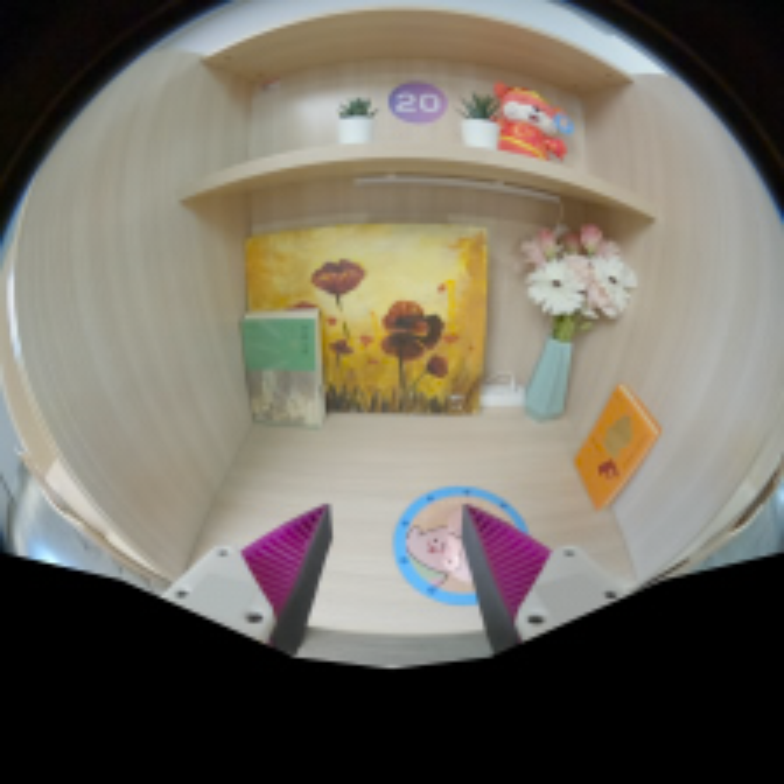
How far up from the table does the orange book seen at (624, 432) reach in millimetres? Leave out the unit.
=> 189
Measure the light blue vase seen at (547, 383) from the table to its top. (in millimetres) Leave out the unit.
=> 196
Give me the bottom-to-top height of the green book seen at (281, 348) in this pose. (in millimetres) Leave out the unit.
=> 229
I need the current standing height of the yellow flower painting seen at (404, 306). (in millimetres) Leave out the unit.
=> 381
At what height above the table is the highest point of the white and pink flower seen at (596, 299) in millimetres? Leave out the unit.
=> 335
